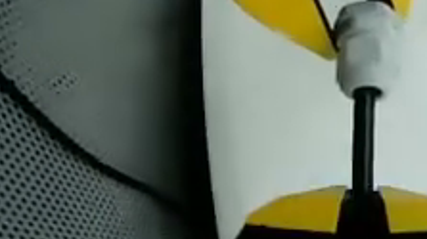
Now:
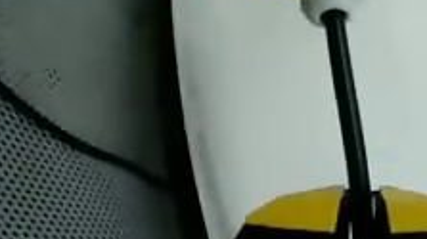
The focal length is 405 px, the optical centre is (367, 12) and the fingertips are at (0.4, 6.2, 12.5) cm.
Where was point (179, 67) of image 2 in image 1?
[204, 98]
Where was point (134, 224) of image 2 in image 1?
out of view
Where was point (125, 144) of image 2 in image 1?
[140, 158]
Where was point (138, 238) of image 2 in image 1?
out of view
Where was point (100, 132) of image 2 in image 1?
[115, 144]
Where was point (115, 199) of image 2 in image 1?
[125, 212]
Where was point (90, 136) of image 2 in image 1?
[105, 150]
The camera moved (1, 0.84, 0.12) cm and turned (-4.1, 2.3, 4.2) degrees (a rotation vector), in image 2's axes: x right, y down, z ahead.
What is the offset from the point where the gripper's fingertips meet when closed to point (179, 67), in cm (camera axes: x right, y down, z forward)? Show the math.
Same point in image 1: (204, 98)
Lens distortion: too large to triangulate
Depth ≈ 21.4 cm
Right of the camera ≈ -10.8 cm
Down from the camera ≈ 3.2 cm
Offset = (right, down, depth) − fingertips = (-10.8, 3.2, 21.4) − (0.4, 6.2, 12.5) = (-11.2, -3.0, 8.9) cm
Would the fingertips close on that exact spot? no
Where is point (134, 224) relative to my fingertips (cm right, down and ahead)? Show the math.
Same point in image 1: out of view, so can't triangulate
Depth ≈ 14.9 cm
Right of the camera ≈ -11.0 cm
Down from the camera ≈ 10.0 cm
Offset = (right, down, depth) − fingertips = (-11.0, 10.0, 14.9) − (0.4, 6.2, 12.5) = (-11.4, 3.8, 2.4) cm
Would the fingertips close on that exact spot? no
